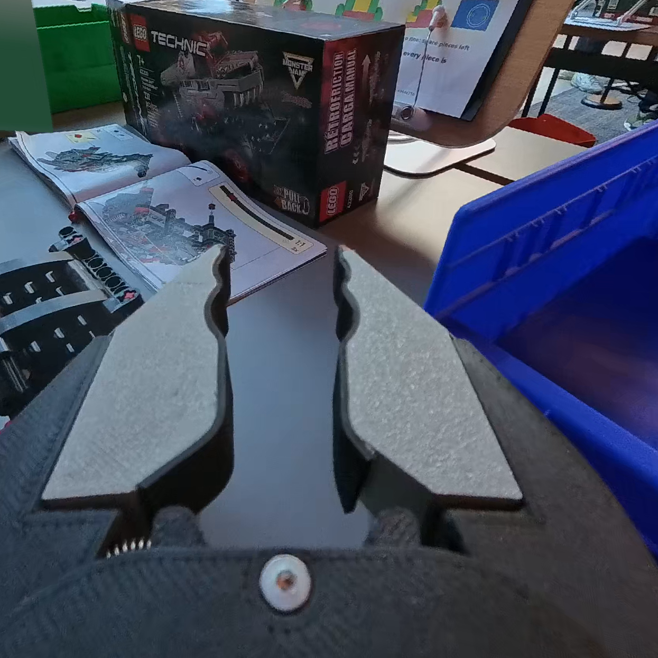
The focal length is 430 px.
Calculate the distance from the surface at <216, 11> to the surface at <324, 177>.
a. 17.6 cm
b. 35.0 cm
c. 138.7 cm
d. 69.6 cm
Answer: a. 17.6 cm
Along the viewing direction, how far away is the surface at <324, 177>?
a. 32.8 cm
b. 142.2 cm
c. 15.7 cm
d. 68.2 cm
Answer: a. 32.8 cm
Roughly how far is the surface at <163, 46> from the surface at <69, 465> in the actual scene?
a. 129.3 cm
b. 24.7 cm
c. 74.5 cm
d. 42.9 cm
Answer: d. 42.9 cm
